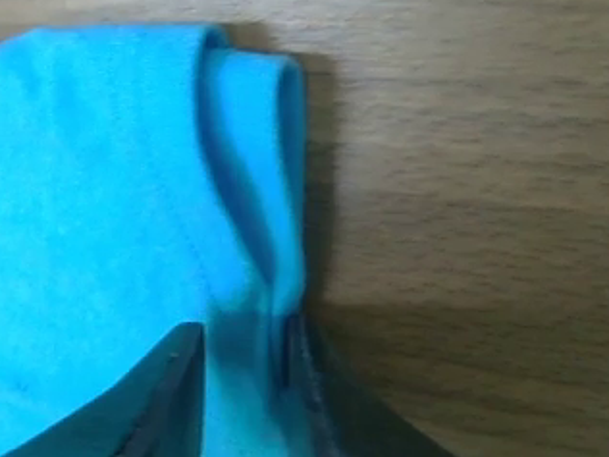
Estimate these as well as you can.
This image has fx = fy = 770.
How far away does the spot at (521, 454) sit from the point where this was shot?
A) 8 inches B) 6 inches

B

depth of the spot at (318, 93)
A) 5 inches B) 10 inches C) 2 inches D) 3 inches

A

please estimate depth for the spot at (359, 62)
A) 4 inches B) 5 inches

B

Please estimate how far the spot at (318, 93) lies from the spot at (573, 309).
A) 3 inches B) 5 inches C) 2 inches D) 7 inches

C

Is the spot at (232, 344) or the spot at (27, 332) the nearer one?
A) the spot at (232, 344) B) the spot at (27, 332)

A

